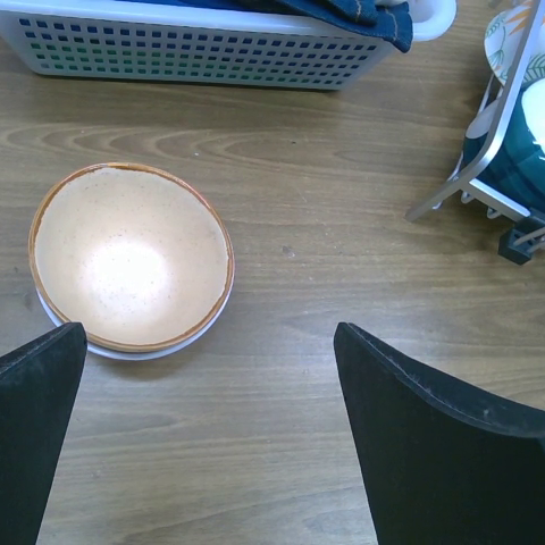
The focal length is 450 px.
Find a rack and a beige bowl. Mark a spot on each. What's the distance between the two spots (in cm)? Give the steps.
Rack: pixel (463, 178), depth ≈ 31.0 cm
Beige bowl: pixel (132, 261), depth ≈ 29.9 cm
Offset in the image plane ≈ 23.8 cm
Depth offset = 31.0 - 29.9 = 1.1 cm
Distance = sqrt(offset in the image plane^2 + depth offset^2) = sqrt(23.8^2 + 1.1^2) = 23.8 cm
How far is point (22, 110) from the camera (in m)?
0.347
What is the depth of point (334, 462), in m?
0.307
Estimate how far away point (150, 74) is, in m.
0.356
